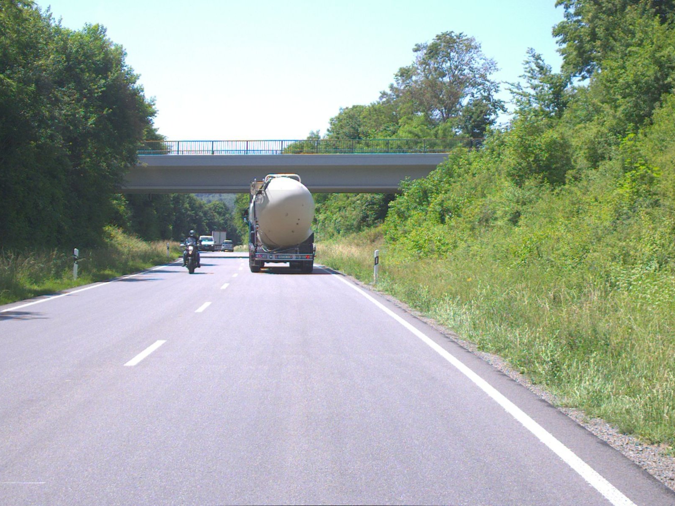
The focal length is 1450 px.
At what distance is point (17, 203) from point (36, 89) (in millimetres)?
7101

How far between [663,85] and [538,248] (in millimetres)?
14352

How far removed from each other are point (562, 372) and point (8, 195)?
40154 millimetres

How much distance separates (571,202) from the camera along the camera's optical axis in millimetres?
46721

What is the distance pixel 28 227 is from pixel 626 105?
23.7 m

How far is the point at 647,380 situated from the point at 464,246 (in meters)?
47.4

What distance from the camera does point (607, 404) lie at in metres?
13.0

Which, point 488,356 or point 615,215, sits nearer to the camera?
point 488,356

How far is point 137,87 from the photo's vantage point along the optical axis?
77317 millimetres

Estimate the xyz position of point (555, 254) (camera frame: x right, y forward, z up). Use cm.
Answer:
(615, 4083, -2)

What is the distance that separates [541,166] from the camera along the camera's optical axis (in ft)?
182

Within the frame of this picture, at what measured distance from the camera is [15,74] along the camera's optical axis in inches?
1851

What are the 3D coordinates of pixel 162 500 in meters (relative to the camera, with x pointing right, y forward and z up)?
(-0.99, 8.15, -1.39)

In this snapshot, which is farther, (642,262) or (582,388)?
(642,262)

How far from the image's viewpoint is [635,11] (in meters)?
57.6

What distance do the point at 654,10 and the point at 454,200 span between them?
726 inches

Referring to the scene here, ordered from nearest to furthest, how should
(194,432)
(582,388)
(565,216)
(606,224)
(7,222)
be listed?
1. (194,432)
2. (582,388)
3. (606,224)
4. (565,216)
5. (7,222)

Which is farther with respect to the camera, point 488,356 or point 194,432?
point 488,356

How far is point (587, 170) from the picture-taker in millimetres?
49927

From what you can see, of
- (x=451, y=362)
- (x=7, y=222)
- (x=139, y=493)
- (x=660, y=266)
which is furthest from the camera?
(x=7, y=222)

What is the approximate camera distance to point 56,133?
5302 centimetres

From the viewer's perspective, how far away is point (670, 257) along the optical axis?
1169 inches

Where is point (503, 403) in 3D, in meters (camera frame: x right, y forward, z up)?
(1.49, 13.02, -1.35)
